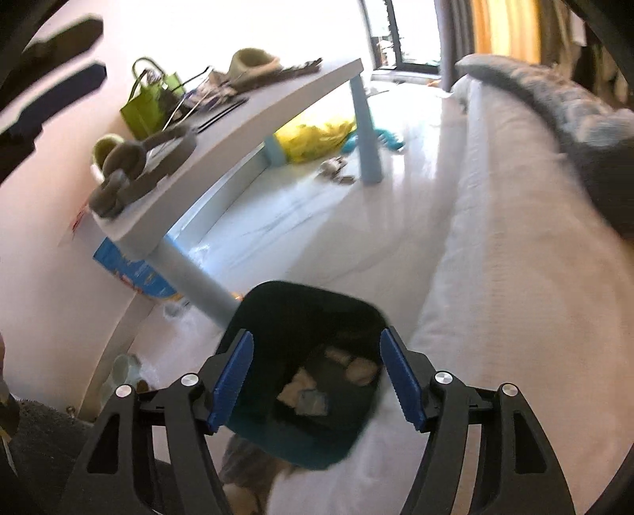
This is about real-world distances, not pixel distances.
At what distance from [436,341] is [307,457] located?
20.4 centimetres

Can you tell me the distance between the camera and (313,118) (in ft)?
2.999

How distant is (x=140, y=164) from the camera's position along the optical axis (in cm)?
32.3

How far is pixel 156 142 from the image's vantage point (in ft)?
1.093

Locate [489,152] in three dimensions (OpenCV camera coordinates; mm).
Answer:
(208, -140, 215)

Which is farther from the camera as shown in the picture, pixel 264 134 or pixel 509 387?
pixel 264 134

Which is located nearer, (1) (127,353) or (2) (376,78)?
(1) (127,353)

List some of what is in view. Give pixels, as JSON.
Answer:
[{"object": "dark bin", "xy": [309, 317]}]

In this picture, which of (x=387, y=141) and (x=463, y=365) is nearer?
(x=463, y=365)

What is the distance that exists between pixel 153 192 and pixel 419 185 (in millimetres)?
789

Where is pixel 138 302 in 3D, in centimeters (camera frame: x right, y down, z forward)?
(-64.4, 12.5, 70.1)

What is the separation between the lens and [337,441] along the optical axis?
15.52 inches

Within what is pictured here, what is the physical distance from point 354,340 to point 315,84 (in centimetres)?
52.6

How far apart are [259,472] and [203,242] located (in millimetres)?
806

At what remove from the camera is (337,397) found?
1.521 feet

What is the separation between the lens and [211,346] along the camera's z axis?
0.622 metres

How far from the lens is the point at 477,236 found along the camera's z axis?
179mm

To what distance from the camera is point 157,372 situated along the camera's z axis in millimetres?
609
